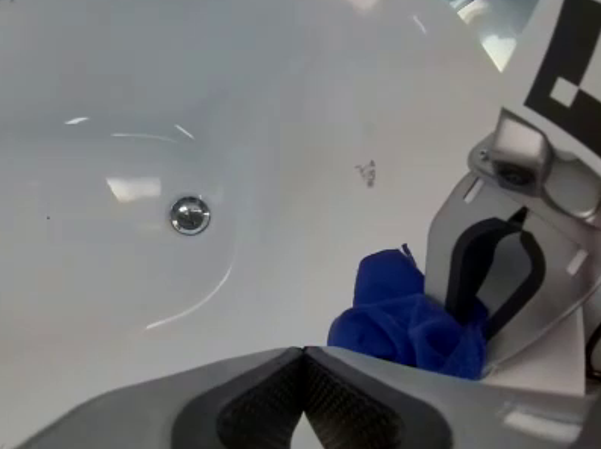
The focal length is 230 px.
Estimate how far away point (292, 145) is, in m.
0.32
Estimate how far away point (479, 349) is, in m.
0.10
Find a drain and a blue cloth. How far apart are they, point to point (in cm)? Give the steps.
Drain: at (189, 215), depth ~ 35.8 cm
Blue cloth: at (412, 322), depth ~ 12.2 cm
Offset across the image ~ 27.1 cm
Depth offset = 35.8 - 12.2 = 23.6 cm
Distance = sqrt(offset across the image**2 + depth offset**2) = sqrt(27.1**2 + 23.6**2) = 35.9 cm
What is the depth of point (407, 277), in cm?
15.5
